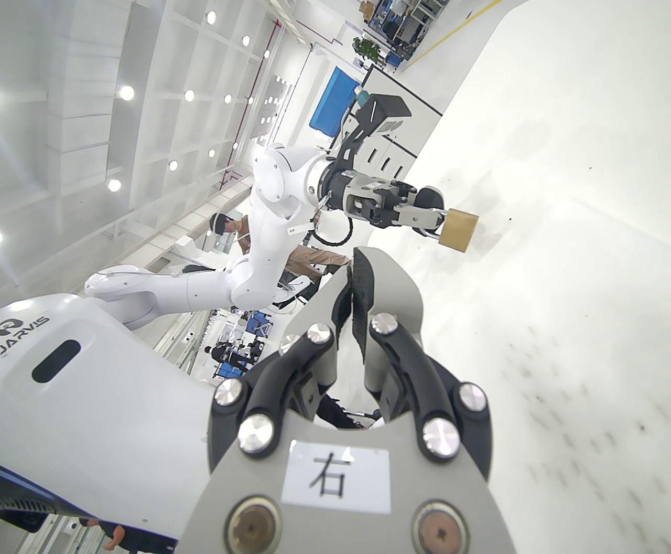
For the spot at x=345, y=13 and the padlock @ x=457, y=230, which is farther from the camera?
the spot at x=345, y=13
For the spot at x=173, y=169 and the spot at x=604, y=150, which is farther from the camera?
the spot at x=173, y=169
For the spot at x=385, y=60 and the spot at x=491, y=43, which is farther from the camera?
the spot at x=385, y=60
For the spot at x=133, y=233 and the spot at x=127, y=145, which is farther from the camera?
the spot at x=133, y=233
